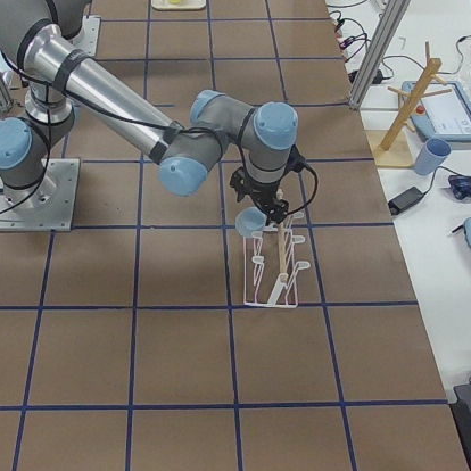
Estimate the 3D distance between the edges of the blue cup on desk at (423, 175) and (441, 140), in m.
0.12
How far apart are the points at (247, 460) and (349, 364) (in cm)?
32.4
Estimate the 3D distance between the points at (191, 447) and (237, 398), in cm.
14.5
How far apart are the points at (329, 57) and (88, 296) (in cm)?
122.7
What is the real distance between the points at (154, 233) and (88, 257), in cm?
19.2
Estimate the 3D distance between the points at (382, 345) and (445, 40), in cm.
141.9
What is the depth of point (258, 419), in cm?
93.1
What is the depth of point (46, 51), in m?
0.68
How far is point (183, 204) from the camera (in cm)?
122.1
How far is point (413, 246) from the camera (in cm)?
123.0
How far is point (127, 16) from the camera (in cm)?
167.1
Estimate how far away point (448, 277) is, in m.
1.18
